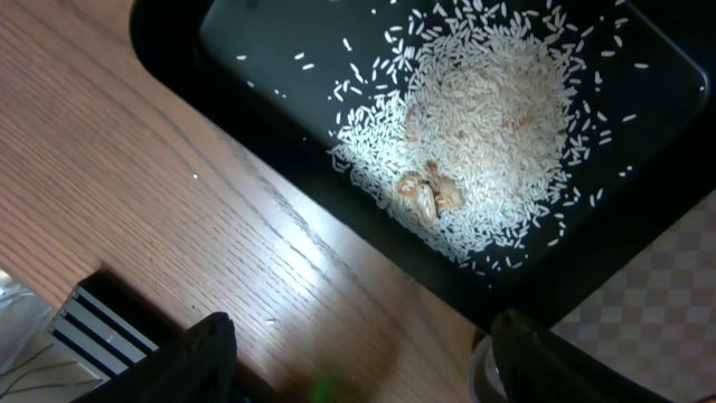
I want the one farther from the camera, pixel column 72, row 101 or pixel column 528, row 371.
Pixel column 72, row 101.
I want the one farther from the camera, pixel column 467, row 377 or pixel column 535, row 156.
Pixel column 467, row 377.
In this picture, how far from the camera is pixel column 386, row 74? Measure in cm.
About 20.7 cm.
Estimate the camera's range to pixel column 399, row 49. Measure in cm.
About 20.2 cm.
Depth of pixel column 672, row 34 from the viewer? Measure in cm.
About 18.5 cm.
